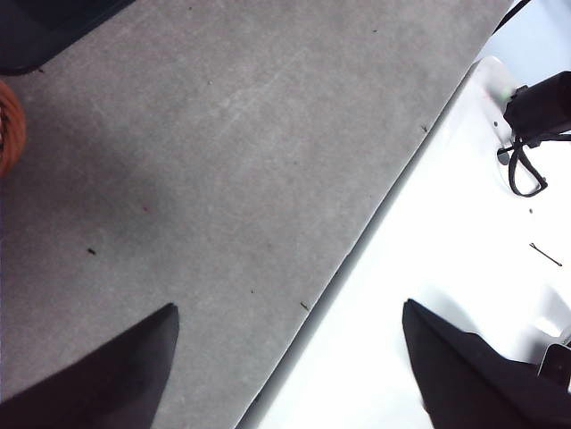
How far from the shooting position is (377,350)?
0.34 m

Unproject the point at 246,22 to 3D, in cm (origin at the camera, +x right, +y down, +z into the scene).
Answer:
(-3.8, -15.9, 33.7)

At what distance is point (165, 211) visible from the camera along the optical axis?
287 mm

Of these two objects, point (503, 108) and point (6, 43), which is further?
point (503, 108)

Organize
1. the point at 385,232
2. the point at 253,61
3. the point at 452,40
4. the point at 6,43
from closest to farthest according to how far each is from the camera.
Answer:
the point at 6,43
the point at 253,61
the point at 385,232
the point at 452,40

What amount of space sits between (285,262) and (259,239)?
2.8cm

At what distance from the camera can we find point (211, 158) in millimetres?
307

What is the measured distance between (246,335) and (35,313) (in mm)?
136

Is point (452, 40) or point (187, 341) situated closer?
point (187, 341)

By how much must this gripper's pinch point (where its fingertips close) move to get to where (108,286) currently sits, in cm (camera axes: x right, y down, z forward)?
(-12.0, 1.7, 14.1)

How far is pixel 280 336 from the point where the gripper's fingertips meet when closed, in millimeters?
198

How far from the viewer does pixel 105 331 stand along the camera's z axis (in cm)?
26.0

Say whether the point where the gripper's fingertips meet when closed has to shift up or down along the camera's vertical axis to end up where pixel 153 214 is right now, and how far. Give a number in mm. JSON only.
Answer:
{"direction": "up", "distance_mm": 30}

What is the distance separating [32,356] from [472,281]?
369mm

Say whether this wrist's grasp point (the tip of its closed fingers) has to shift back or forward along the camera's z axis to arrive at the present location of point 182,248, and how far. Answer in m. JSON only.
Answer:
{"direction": "forward", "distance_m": 0.165}

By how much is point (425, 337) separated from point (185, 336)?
0.21 m

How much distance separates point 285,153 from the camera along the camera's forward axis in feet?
1.10

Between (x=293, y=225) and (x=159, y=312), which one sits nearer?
(x=159, y=312)

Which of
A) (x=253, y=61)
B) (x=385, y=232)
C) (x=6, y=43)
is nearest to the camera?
(x=6, y=43)

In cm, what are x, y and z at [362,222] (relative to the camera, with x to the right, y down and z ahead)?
(6.3, 0.7, 35.9)

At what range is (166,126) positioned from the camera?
0.30m

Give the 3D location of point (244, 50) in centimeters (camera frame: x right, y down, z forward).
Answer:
(-3.9, -13.4, 33.2)

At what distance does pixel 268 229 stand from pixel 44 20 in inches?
8.17

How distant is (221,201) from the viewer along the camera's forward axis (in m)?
0.31

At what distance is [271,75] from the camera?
340mm

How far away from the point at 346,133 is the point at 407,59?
0.12 m

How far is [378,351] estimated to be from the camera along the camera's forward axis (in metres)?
0.34
